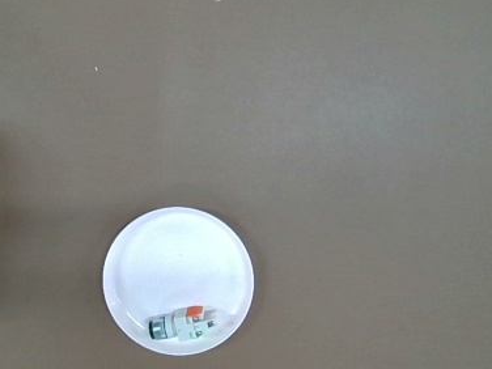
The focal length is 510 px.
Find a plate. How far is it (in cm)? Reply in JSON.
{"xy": [175, 259], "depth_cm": 62.4}
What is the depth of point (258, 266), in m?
0.63
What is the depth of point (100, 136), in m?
0.62
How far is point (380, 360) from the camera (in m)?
0.63
